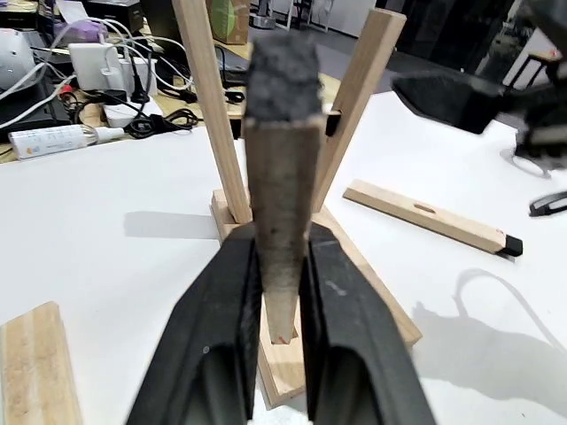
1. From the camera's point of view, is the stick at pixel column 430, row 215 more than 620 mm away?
No.
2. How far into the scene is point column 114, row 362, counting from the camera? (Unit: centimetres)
Roughly 21.5 cm.
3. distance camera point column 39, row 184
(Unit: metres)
Roughly 0.354 m.
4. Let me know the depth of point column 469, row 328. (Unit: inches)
Roughly 11.5 in.
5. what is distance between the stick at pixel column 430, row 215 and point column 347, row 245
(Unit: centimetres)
Roughly 17.1 cm.
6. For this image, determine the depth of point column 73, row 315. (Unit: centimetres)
Roughly 23.8 cm.
